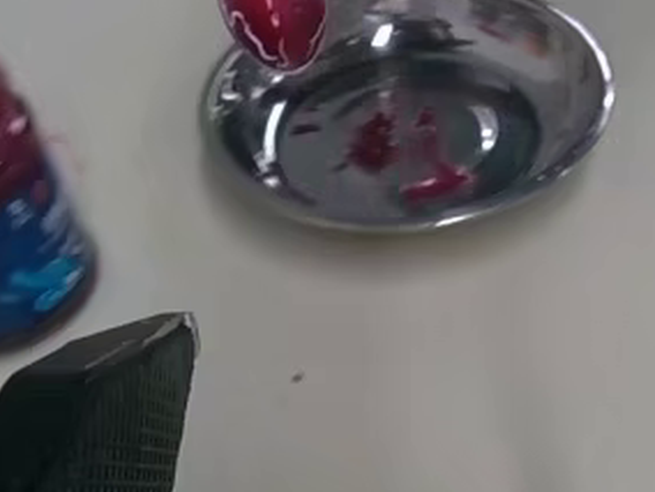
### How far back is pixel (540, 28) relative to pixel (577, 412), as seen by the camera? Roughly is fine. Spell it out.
Nine centimetres

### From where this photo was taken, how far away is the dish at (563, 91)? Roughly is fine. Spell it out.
Thirty-two centimetres

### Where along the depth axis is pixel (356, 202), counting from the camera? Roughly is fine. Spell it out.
Thirty-one centimetres

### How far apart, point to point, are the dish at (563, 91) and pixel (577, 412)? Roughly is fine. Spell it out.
Thirteen centimetres

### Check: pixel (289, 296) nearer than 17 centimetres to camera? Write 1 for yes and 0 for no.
0

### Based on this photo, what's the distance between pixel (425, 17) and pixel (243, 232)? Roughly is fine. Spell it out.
Eleven centimetres

